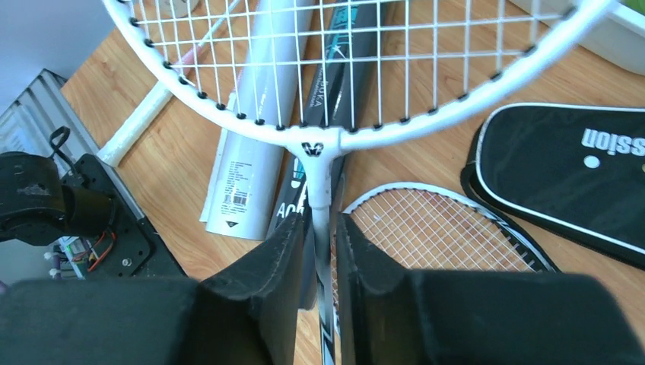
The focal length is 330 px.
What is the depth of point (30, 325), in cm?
3.2
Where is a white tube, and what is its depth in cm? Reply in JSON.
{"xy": [252, 157], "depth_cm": 33.4}
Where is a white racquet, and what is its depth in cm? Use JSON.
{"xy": [433, 228], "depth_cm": 32.6}
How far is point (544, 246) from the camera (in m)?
0.30
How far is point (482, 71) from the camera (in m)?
0.34
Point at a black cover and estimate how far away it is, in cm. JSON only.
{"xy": [554, 169], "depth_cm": 29.0}
